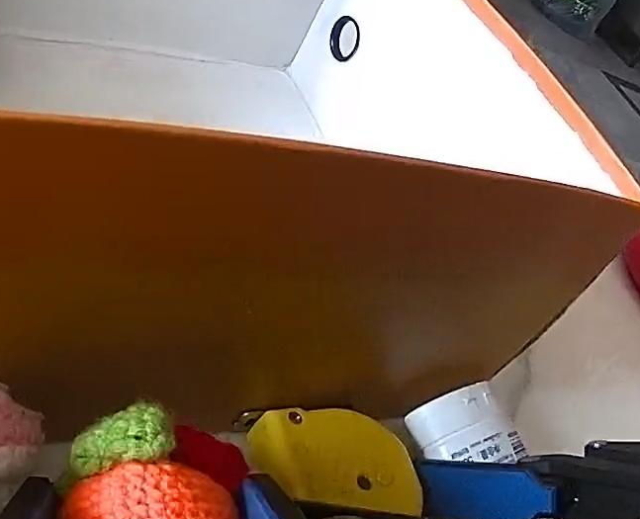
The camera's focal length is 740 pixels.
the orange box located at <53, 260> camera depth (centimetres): 13.8
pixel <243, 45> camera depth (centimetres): 37.6
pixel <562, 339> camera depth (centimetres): 36.2
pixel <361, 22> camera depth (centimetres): 34.6
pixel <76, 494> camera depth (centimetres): 13.0
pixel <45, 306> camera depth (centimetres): 14.8
